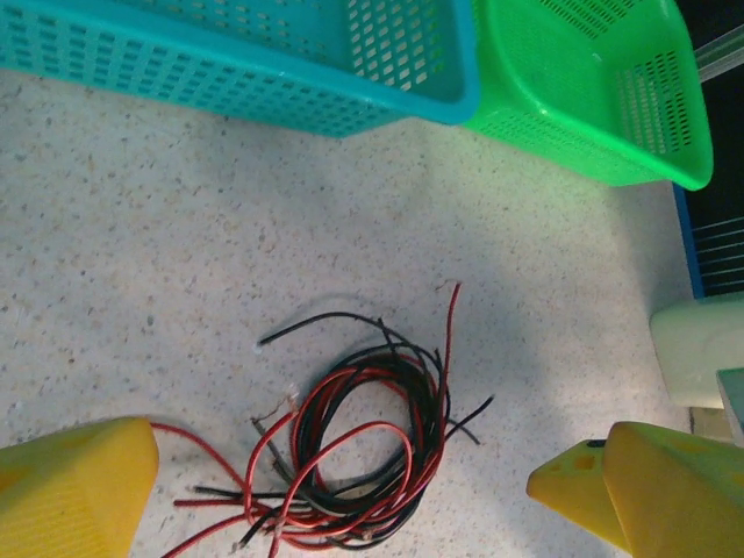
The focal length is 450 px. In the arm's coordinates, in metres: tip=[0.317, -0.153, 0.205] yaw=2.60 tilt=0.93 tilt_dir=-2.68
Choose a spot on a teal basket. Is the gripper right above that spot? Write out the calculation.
Teal basket: at (334, 49)
Where the gripper would land: (175, 417)
Offset right in the picture ≈ 0.082 m
Offset up in the picture ≈ 0.277 m
Picture right, in the arm's axes = (cos(yaw), sin(yaw)) = (cos(2.60), sin(2.60)) = (-0.857, 0.516)
Picture up, in the arm's axes = (-sin(yaw), cos(yaw)) = (-0.516, -0.857)
Move = offset right × picture right + offset up × picture up = 0.082 × (-0.857, 0.516) + 0.277 × (-0.516, -0.857) = (-0.213, -0.195) m
Goal = tip + move = (0.317, -0.153) + (-0.213, -0.195) = (0.104, -0.348) m
Distance to move = √((-0.213)² + (-0.195)²) = 0.289 m
Lined up (within 0.02 m)? 0.289 ≥ 0.02, so no
